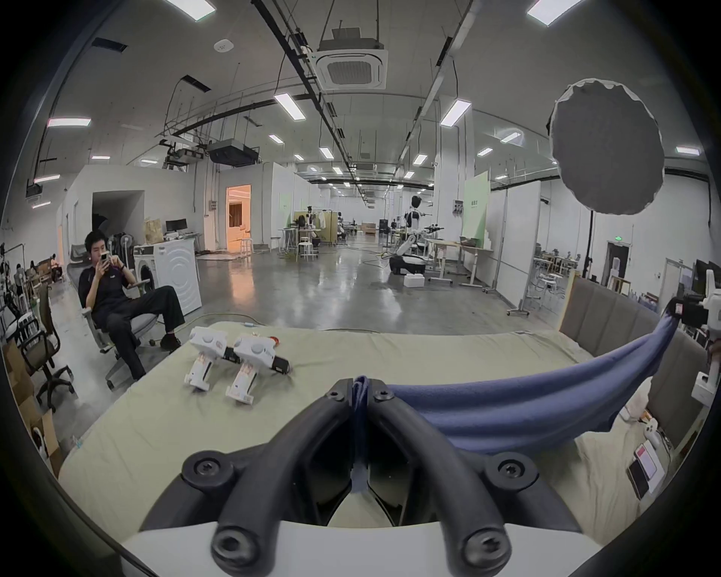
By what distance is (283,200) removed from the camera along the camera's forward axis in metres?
6.371

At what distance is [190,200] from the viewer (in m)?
5.047

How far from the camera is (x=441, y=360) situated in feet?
2.465

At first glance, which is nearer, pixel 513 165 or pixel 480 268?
pixel 480 268

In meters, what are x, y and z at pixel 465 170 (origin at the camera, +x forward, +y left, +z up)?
(4.832, -2.868, 3.273)

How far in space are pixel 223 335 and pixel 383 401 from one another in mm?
748

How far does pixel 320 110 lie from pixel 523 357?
5314 millimetres

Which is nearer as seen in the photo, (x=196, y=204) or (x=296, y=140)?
(x=196, y=204)

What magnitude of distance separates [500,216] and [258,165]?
676.0cm

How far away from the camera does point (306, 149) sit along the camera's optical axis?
6305 millimetres

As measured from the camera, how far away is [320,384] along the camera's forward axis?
2.021ft

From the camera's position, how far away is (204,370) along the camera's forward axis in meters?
0.529

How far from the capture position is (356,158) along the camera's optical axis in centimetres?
727.5

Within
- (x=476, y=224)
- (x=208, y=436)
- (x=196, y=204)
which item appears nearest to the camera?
(x=208, y=436)

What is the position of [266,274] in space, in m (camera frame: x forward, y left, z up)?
(3.652, 1.722, 0.262)

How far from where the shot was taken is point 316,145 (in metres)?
6.212

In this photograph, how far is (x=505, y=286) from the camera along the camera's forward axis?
278.4 centimetres

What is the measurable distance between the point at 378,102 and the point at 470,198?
398.3 centimetres

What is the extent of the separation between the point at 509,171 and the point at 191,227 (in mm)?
10737

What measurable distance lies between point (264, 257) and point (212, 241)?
2.461m

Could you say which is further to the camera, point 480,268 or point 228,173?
point 228,173

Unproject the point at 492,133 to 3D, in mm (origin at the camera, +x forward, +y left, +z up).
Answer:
(4618, -4106, 4871)

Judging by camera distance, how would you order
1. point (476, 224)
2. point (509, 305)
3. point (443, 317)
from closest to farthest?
point (443, 317) < point (509, 305) < point (476, 224)
